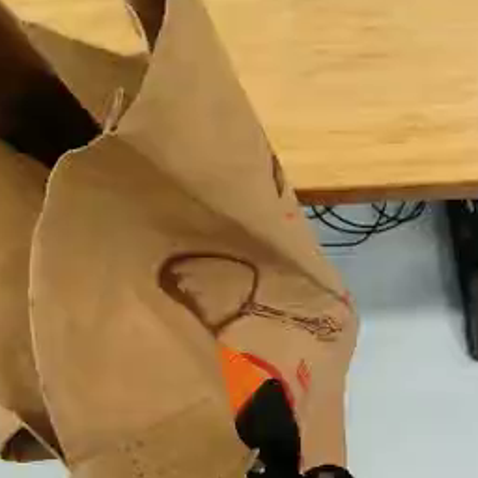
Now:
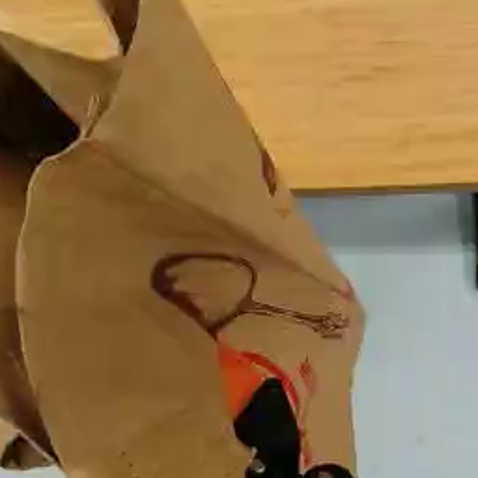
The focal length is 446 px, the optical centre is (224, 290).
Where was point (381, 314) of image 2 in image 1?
[368, 383]
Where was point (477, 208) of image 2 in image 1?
[460, 271]
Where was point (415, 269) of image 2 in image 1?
[401, 336]
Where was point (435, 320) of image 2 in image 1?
[428, 392]
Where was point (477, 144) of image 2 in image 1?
out of view
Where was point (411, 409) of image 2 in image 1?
out of view
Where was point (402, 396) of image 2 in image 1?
out of view
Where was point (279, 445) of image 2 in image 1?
on the gripper
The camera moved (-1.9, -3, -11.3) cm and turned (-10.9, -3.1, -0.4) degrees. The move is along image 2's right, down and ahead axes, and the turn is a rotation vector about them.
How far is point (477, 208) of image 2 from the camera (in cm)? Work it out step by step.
In image 1: (460, 271)
Lens distortion: small
With the camera's turn undone = (460, 271) rotated by (10.9, 3.1, 0.4) degrees = (499, 184)
Shift in y = 184 - 208 = -24 px
Pixels from centre = 184 - 290 = -106 px
Depth = (focal length · move down - pixels from centre · move ahead) / shift = (446 · (-3) - (-106) · (-11.3)) / (-24) = (-1338 - 1197.8) / (-24) = -2535.8 / (-24) = 105.7 cm
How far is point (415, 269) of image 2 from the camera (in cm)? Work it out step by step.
In image 1: (401, 336)
Lens distortion: small
With the camera's turn undone = (401, 336) rotated by (10.9, 3.1, 0.4) degrees = (429, 252)
Shift in y = 252 - 269 = -17 px
Pixels from centre = 252 - 290 = -38 px
Depth = (focal length · move down - pixels from centre · move ahead) / shift = (446 · (-3) - (-38) · (-11.3)) / (-17) = (-1338 - 429.4) / (-17) = -1767.4 / (-17) = 104.0 cm
